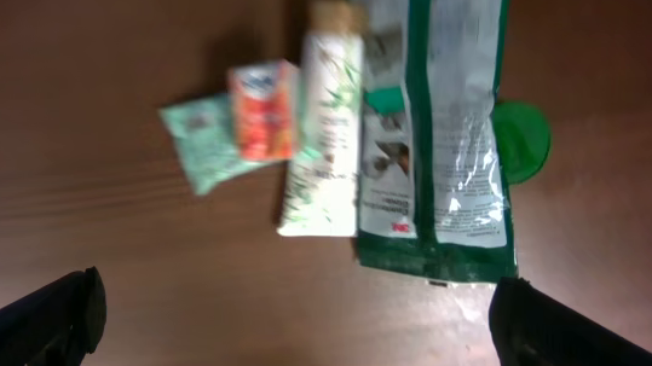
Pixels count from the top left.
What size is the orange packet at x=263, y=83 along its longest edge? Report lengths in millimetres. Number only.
74
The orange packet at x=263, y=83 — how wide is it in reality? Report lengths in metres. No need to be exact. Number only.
0.05
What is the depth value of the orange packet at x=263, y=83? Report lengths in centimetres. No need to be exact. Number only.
30
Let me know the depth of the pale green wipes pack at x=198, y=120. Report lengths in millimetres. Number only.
333
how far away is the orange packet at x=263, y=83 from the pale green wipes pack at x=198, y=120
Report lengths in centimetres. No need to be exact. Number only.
7
